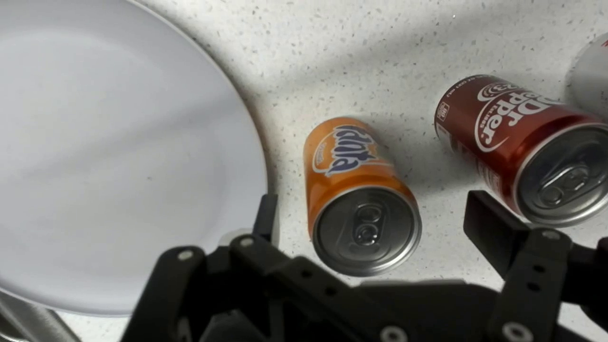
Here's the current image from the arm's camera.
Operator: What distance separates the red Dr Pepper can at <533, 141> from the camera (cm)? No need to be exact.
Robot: Approx. 16 cm
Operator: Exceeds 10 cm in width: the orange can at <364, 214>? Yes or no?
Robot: No
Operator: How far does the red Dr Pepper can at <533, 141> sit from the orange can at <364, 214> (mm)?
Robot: Approx. 83 mm
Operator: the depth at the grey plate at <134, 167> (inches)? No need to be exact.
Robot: Approx. 10 in
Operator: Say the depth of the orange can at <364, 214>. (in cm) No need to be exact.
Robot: Approx. 17 cm
